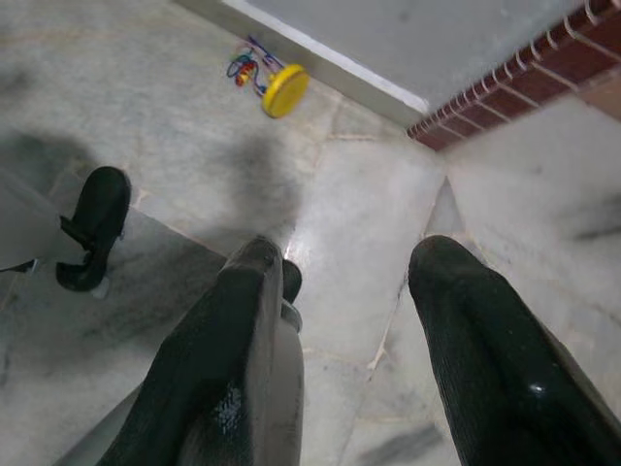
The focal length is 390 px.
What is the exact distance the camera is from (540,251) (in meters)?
0.680

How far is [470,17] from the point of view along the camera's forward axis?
0.388 metres

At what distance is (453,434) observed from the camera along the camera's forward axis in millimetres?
74

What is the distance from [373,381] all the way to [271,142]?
1.419ft

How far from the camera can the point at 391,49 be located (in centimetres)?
50.0

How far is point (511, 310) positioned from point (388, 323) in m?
0.631

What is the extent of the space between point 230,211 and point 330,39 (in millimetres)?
296

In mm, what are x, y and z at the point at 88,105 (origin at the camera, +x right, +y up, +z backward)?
(-343, 194, -616)

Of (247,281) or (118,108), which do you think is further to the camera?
(118,108)

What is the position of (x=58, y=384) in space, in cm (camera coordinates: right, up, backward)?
(-38.5, -24.0, -61.0)

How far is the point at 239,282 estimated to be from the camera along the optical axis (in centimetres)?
7.2

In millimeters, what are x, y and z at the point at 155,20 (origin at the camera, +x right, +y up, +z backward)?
(-242, 330, -624)

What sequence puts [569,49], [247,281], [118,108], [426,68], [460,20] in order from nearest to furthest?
[247,281] → [569,49] → [460,20] → [426,68] → [118,108]

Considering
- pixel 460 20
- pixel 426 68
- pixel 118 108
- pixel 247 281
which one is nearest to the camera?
pixel 247 281

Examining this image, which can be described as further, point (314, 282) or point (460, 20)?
point (314, 282)

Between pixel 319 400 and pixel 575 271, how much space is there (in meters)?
0.498

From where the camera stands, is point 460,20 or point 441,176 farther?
point 441,176

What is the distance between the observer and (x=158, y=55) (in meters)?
0.625

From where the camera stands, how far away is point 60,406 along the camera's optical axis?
611mm

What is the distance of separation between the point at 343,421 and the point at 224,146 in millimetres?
494

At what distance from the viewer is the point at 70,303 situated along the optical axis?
0.614 metres

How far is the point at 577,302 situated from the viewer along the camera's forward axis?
68.9 centimetres

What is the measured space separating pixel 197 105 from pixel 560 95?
1.624 feet
